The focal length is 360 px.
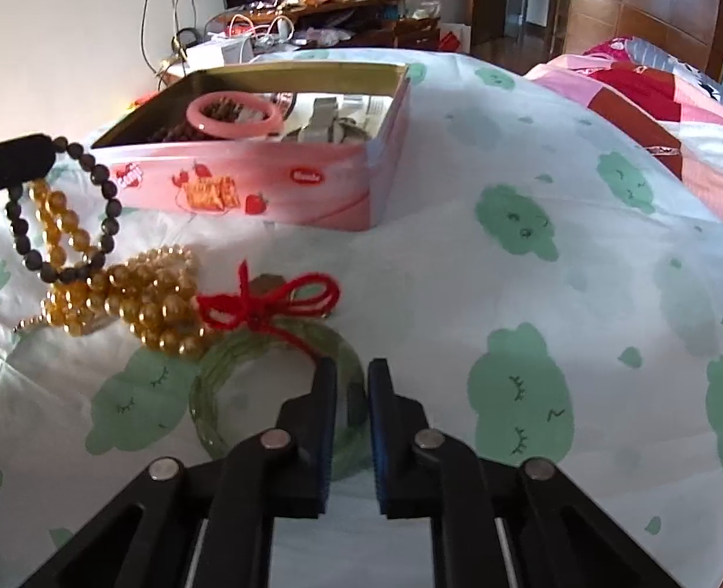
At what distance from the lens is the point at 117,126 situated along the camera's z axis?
19.5 cm

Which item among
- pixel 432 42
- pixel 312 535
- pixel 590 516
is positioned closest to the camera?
pixel 590 516

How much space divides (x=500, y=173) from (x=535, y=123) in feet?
0.32

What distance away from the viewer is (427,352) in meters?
0.14

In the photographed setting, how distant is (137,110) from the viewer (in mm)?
210

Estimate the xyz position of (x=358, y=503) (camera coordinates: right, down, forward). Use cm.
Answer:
(0.0, 6.7, 10.1)

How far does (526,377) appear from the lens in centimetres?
12.7

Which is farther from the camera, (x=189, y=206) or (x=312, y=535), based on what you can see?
(x=189, y=206)

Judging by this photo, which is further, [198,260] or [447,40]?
[447,40]

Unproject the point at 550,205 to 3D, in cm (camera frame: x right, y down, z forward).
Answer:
(11.4, -5.1, 19.1)

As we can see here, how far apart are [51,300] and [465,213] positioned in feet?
0.74

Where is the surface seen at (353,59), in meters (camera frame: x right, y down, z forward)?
(-0.007, -0.265, 0.349)

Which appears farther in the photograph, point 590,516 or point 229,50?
point 229,50

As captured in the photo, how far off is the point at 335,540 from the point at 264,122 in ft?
0.85

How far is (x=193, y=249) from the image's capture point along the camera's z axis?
0.18m

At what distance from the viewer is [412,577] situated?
3.31 inches

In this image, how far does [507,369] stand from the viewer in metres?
0.13

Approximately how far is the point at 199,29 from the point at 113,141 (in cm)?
143.7

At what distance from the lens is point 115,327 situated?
145 mm

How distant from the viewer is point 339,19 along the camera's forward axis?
131.1 centimetres

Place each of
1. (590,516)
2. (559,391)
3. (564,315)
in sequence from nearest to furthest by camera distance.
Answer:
(590,516), (559,391), (564,315)

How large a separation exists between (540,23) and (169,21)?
4.37 metres

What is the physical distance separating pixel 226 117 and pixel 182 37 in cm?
137.6
